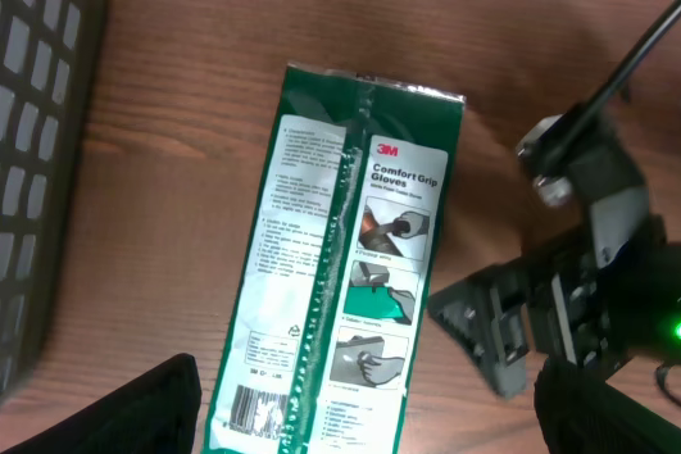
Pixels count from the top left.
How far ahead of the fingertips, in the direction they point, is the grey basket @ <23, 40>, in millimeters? Close to 167 mm.
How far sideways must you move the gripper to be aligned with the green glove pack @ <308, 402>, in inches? About 1.6 in left.
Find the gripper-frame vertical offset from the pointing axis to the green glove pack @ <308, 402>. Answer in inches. The gripper should go 6.7 in down.
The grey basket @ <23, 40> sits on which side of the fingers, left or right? My answer: left.
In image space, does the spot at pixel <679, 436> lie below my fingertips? Yes.
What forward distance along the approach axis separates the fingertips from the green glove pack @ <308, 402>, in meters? Approx. 0.145 m.
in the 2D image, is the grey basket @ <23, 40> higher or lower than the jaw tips In the 2D image, the grey basket @ <23, 40> appears higher than the jaw tips.
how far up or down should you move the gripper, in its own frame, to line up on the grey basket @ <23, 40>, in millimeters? It's 67 mm up.
